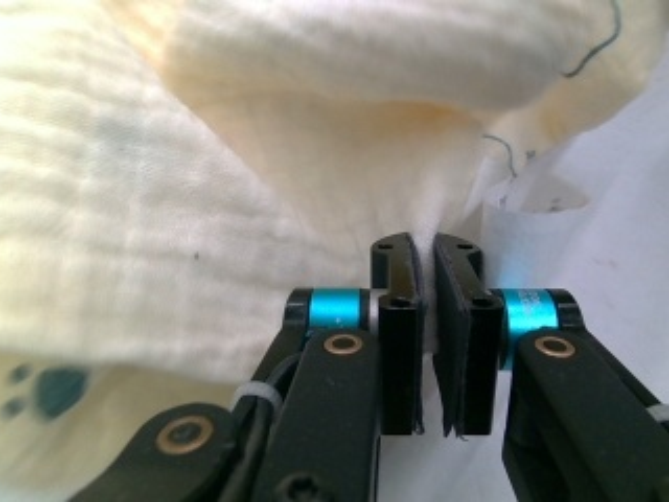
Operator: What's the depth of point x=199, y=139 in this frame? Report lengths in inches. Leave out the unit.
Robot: 6.1
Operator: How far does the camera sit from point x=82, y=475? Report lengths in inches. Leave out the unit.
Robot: 4.6
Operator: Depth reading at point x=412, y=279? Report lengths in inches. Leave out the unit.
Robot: 3.5
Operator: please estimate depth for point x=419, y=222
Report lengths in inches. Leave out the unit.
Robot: 5.9
